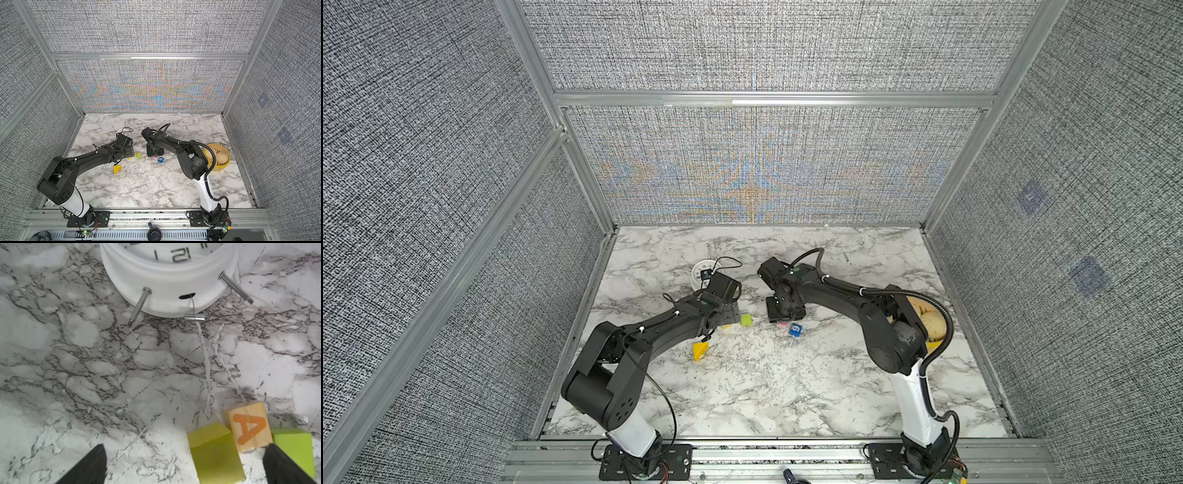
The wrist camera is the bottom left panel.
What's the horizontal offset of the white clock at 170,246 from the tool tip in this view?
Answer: Left: 0.7 centimetres
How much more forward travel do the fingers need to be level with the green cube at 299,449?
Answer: 2.7 centimetres
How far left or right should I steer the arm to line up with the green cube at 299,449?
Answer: Right: 8.8 centimetres
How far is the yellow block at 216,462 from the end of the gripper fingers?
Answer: 3.4 centimetres
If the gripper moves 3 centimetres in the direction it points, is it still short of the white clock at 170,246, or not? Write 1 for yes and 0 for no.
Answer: 1
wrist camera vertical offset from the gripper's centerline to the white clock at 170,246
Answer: Up: 9.5 centimetres
